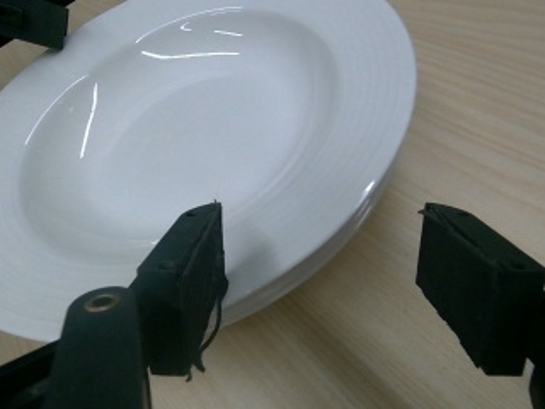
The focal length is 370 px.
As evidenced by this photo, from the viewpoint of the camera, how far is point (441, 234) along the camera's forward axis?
0.082 metres

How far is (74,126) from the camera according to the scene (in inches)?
8.36

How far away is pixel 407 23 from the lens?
0.767 feet

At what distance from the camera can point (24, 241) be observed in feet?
0.525

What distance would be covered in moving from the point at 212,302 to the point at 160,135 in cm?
14.7

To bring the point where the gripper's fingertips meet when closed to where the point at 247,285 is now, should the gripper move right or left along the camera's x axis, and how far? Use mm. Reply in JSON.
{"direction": "left", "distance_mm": 22}

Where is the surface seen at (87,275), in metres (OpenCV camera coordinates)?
(-0.064, 0.025, 0.132)

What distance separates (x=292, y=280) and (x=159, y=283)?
0.060 meters

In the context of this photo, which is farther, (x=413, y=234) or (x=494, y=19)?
(x=494, y=19)

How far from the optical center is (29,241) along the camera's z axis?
0.525ft

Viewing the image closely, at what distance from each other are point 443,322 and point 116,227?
0.150 metres

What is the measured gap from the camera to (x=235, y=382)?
145mm

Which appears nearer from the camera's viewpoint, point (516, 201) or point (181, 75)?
point (516, 201)

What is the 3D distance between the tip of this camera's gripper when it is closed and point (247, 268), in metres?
0.028

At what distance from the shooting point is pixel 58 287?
0.431ft

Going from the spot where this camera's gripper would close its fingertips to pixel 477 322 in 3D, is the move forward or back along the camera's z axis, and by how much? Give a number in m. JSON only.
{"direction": "back", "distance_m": 0.041}

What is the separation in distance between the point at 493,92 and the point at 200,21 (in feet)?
0.552

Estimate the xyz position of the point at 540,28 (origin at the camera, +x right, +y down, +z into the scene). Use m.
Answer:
(0.154, -0.101, 0.203)

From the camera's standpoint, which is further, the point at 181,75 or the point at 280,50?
the point at 181,75

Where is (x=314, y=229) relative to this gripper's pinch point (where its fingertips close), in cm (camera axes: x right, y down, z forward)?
(0.0, 0.2, 1.1)

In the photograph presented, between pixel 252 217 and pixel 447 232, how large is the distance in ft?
0.235

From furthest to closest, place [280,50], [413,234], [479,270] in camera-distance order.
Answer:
1. [280,50]
2. [413,234]
3. [479,270]

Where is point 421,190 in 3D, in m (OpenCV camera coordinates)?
(0.069, -0.007, 0.169)

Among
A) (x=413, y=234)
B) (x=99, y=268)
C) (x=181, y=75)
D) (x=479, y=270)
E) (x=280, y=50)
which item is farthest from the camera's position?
(x=181, y=75)

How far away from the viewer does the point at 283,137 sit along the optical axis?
0.187 metres

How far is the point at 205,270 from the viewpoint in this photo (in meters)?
0.081
